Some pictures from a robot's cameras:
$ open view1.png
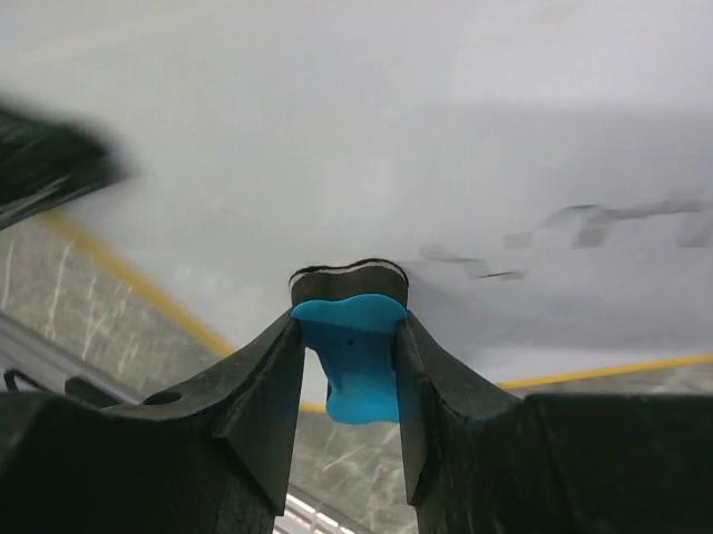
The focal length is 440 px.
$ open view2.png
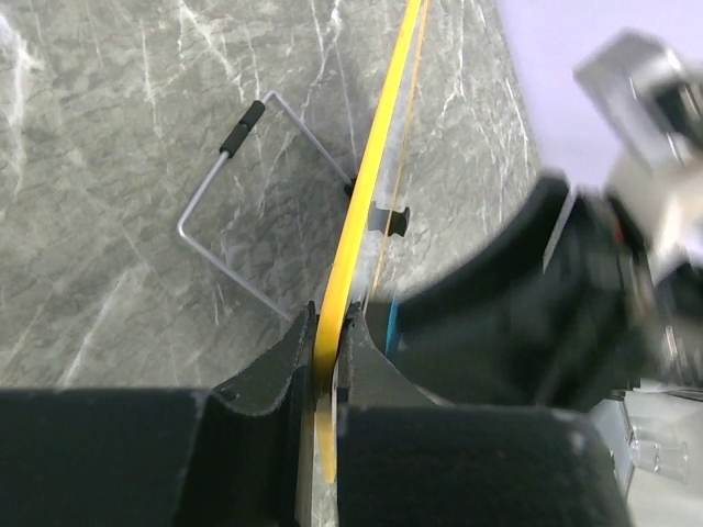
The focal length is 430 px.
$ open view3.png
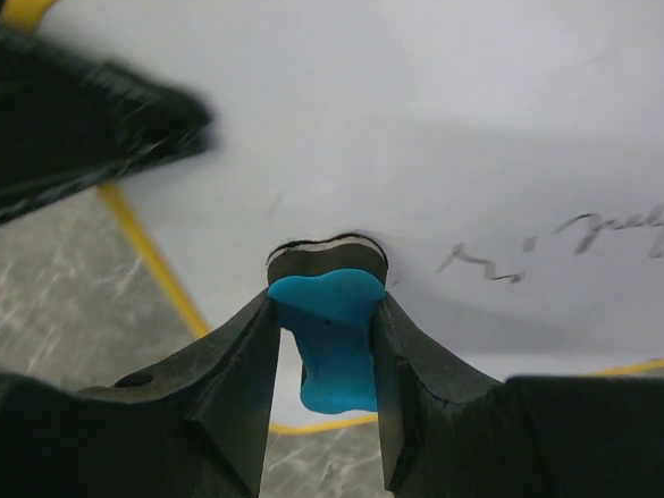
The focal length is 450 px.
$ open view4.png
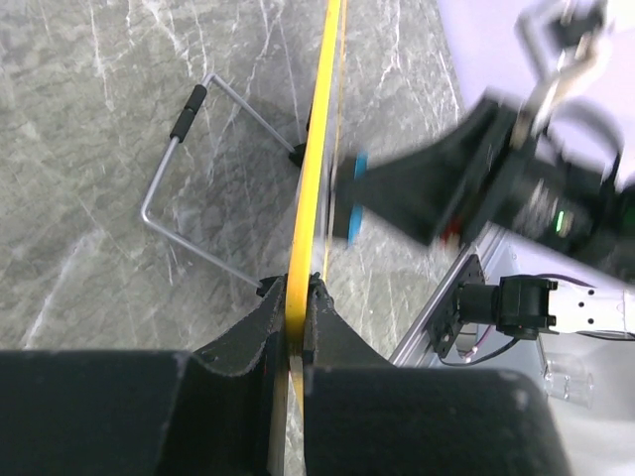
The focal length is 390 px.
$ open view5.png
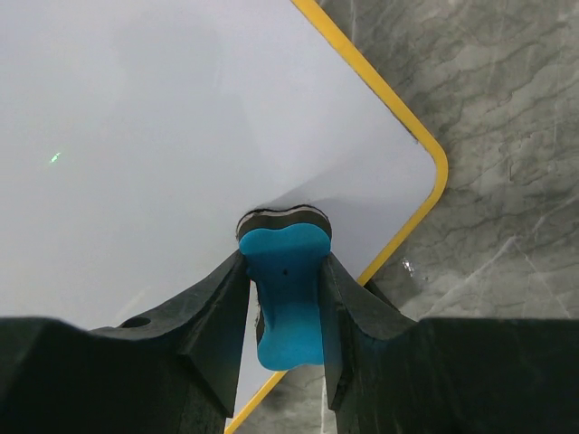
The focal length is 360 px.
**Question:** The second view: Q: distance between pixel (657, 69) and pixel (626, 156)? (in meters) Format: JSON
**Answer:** {"value_m": 0.048}

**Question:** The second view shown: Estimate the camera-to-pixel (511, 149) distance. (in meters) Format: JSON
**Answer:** {"value_m": 0.636}

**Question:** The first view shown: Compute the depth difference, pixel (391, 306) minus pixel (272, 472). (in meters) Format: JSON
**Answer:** {"value_m": 0.028}

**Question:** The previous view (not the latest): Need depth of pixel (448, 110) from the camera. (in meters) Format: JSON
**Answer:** {"value_m": 0.648}

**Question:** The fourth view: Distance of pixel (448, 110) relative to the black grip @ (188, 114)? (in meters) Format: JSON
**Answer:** {"value_m": 0.484}

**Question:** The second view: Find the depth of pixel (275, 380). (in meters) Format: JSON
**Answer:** {"value_m": 0.084}

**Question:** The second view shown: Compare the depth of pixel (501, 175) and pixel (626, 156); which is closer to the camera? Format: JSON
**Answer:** {"value": "pixel (626, 156)"}

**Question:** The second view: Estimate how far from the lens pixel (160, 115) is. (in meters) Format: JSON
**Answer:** {"value_m": 0.284}

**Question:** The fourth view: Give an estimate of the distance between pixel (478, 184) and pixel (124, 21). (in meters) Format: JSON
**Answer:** {"value_m": 0.272}

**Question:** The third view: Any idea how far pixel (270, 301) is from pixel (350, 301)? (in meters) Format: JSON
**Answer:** {"value_m": 0.023}

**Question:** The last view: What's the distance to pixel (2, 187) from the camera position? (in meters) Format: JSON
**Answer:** {"value_m": 0.126}

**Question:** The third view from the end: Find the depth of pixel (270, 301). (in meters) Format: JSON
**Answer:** {"value_m": 0.132}

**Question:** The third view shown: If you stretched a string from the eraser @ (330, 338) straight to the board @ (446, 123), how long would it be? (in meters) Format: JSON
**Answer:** {"value_m": 0.072}

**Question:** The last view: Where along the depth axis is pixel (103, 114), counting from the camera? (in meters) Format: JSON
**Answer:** {"value_m": 0.122}

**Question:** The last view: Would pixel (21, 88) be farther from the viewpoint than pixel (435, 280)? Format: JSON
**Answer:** {"value": false}

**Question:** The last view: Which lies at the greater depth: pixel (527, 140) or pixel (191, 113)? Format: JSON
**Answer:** {"value": "pixel (527, 140)"}

